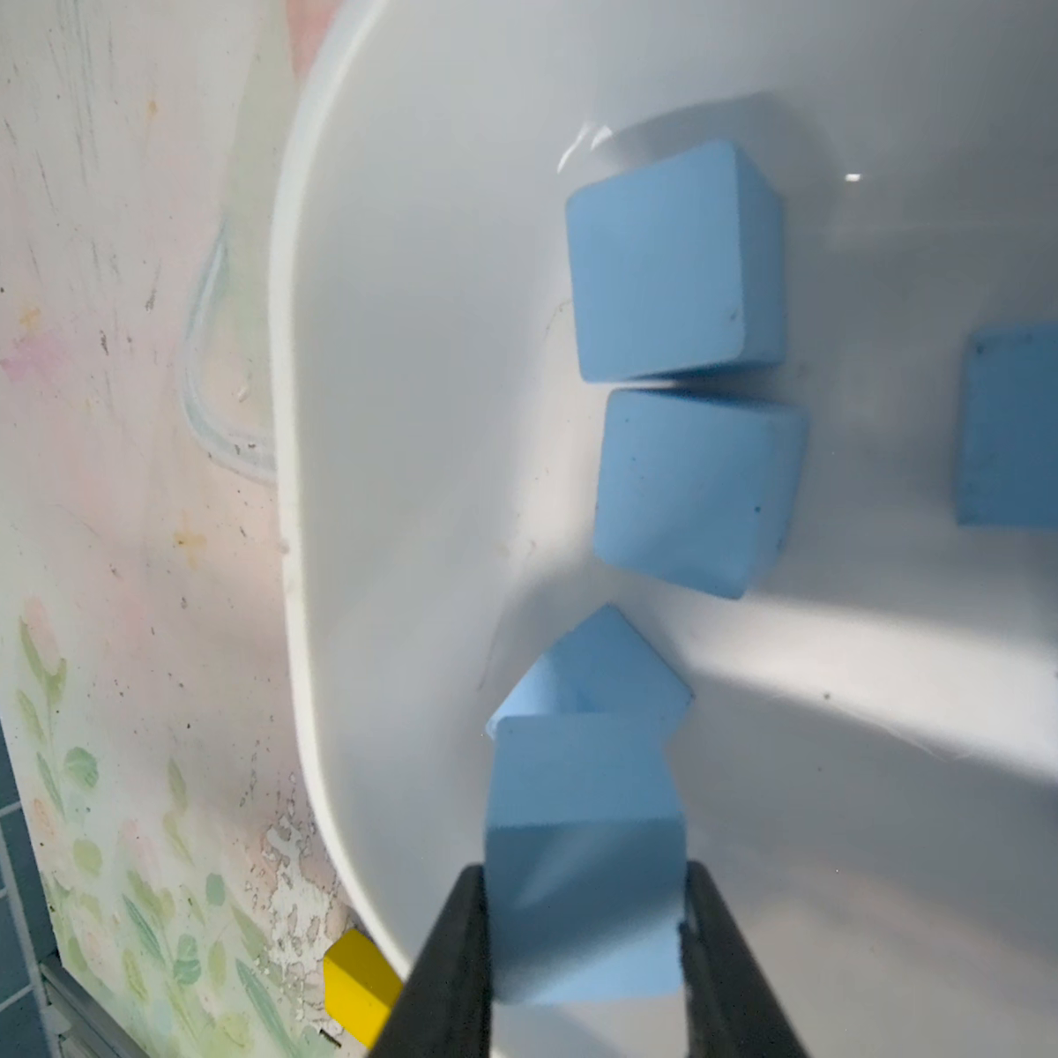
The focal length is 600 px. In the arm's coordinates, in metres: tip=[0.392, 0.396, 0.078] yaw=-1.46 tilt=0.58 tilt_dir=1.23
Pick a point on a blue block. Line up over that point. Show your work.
Blue block: pixel (582, 825)
Going straight down, the gripper lands at: (576, 887)
Error right in the picture ≈ 0.006 m
Error up in the picture ≈ 0.018 m
Picture right, in the arm's axes = (cos(yaw), sin(yaw)) = (cos(-1.46), sin(-1.46)) = (0.111, -0.994)
Picture up, in the arm's axes = (-sin(yaw), cos(yaw)) = (0.994, 0.111)
Move = error right × picture right + error up × picture up = 0.006 × (0.111, -0.994) + 0.018 × (0.994, 0.111) = (0.019, -0.004) m
Goal = tip + move = (0.392, 0.396) + (0.019, -0.004) = (0.411, 0.392) m
Distance to move = √(0.019² + (-0.004)²) = 0.019 m
Lined up to begin with (within 0.02 m)? 0.019 < 0.02, so yes
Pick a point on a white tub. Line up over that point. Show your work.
White tub: pixel (304, 459)
Going straight down, the gripper lands at: (576, 887)
Error right in the picture ≈ -0.046 m
Error up in the picture ≈ 0.063 m
Picture right, in the arm's axes = (cos(yaw), sin(yaw)) = (cos(-1.46), sin(-1.46)) = (0.111, -0.994)
Picture up, in the arm's axes = (-sin(yaw), cos(yaw)) = (0.994, 0.111)
Move = error right × picture right + error up × picture up = -0.046 × (0.111, -0.994) + 0.063 × (0.994, 0.111) = (0.058, 0.053) m
Goal = tip + move = (0.392, 0.396) + (0.058, 0.053) = (0.450, 0.449) m
Distance to move = √(0.058² + 0.053²) = 0.079 m
Lined up to begin with (within 0.02 m)? 0.079 ≥ 0.02, so no
